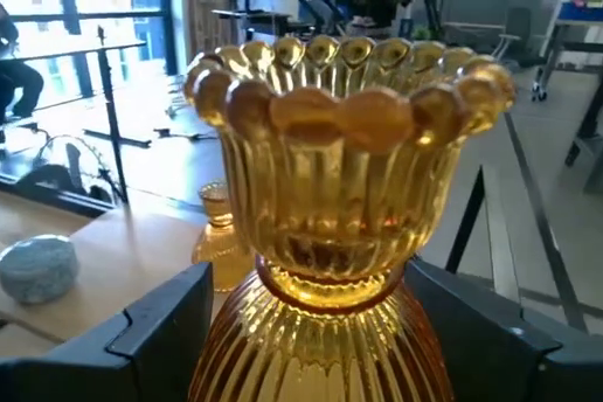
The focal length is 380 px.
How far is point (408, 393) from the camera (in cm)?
7.1
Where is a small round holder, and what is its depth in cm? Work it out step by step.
Pixel: (37, 263)
Endpoints: (29, 239), (47, 301)
Span in the image = sqrt((47 - 29)^2 + (301 - 239)^2) = 65 px
Physical span: about 6.0 cm
Depth = focal length * physical span / span in the image = 380 * 6.0 / 65 = 35.1 cm
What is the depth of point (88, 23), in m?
3.341
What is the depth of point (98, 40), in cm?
252.2
